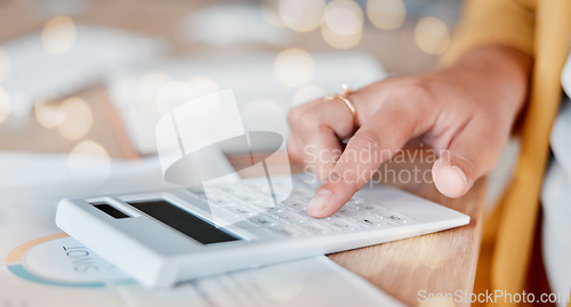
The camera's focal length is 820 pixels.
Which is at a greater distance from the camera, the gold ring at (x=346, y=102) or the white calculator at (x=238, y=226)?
the gold ring

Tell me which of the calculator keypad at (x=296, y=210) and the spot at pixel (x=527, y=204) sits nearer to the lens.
the calculator keypad at (x=296, y=210)

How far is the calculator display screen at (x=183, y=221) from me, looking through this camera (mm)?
312 millimeters

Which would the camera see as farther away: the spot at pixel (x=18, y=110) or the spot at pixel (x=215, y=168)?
the spot at pixel (x=18, y=110)

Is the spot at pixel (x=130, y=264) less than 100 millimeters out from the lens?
nope

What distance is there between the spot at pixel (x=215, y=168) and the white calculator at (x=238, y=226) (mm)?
97 millimeters

